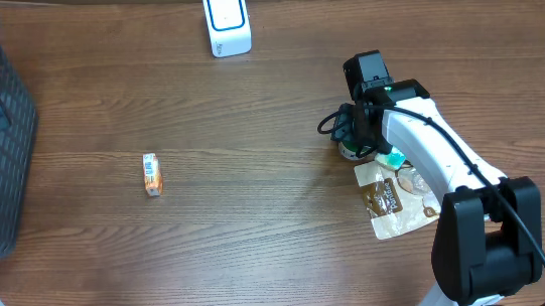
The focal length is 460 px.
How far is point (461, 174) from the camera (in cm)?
48.7
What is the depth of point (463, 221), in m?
0.451
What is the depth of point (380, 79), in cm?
69.1
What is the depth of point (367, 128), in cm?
70.2
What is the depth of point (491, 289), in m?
0.474
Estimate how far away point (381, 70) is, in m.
0.693
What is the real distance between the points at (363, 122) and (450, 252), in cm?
23.2
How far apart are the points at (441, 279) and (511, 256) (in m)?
0.075
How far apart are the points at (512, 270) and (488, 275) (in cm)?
2.6
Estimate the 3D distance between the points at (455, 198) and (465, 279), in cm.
8.4
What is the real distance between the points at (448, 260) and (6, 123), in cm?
51.4
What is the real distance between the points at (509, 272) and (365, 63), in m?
0.354
